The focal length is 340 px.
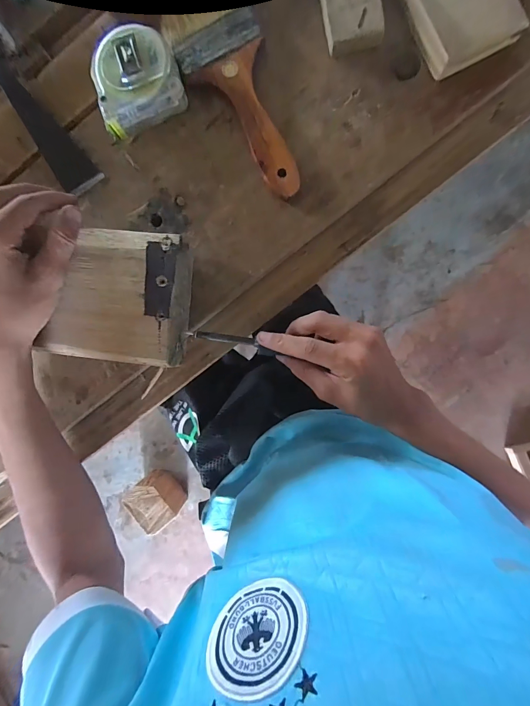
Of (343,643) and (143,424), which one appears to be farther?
(143,424)

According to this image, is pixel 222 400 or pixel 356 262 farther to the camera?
pixel 356 262

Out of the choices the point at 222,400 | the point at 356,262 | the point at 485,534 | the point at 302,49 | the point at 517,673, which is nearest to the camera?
the point at 517,673

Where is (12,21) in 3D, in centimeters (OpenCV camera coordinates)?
(-22.4, -29.4, 29.9)

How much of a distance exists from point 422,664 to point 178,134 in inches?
14.63

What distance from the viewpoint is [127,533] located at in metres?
1.141

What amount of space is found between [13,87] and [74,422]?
0.931 feet

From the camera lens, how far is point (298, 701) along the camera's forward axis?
0.453 feet

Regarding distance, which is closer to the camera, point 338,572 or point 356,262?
point 338,572

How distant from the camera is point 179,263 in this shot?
0.253 meters

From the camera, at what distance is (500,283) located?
1.019 meters

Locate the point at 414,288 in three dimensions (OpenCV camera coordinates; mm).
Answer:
(460, -200, 1040)

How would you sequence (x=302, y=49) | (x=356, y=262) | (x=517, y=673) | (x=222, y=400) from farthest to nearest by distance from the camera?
(x=356, y=262), (x=222, y=400), (x=302, y=49), (x=517, y=673)

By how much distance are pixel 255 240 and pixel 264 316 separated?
0.065 m

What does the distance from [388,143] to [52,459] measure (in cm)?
36.1

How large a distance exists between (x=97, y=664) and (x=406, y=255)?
1121 mm

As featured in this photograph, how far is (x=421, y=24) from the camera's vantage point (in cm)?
25.9

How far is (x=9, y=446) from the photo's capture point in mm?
242

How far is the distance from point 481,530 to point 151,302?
9.76 inches

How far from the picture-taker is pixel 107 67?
0.845ft

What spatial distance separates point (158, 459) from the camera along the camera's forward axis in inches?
45.60

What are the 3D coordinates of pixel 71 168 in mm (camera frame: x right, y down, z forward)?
(-166, -158, 291)

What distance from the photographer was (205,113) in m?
0.285
